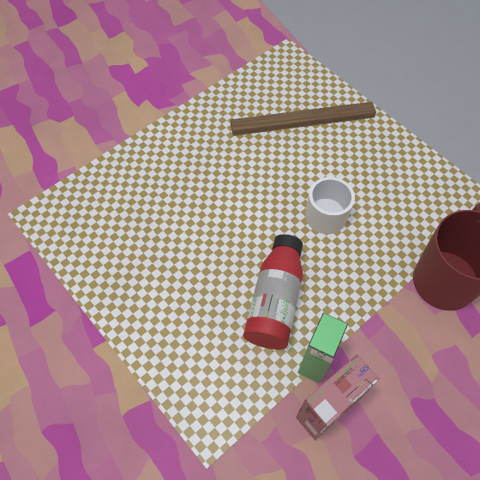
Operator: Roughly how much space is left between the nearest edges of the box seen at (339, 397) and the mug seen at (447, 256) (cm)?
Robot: About 11.7 cm
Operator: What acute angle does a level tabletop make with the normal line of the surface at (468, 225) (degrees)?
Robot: About 2 degrees
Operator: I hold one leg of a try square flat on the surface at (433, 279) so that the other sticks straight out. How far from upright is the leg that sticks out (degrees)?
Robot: About 87 degrees
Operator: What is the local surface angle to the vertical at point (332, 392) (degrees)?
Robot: About 90 degrees
